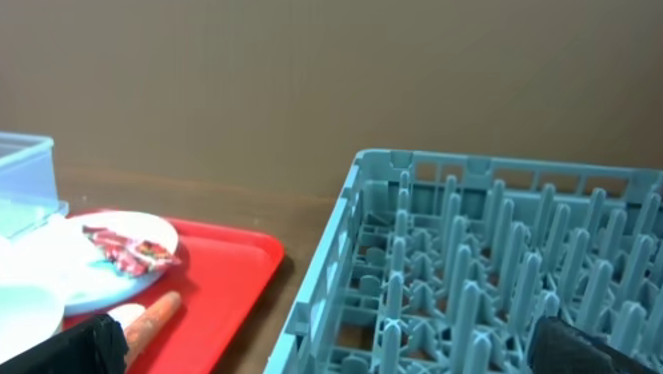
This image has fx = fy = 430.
Question: Tool tip moves 0.5 m along its heading. Still short of the red tray located at [230, 258] afterwards? Yes or no?
Answer: no

Question: to reach the red tray located at [230, 258] do the jaws go right? Yes or no?
Answer: no

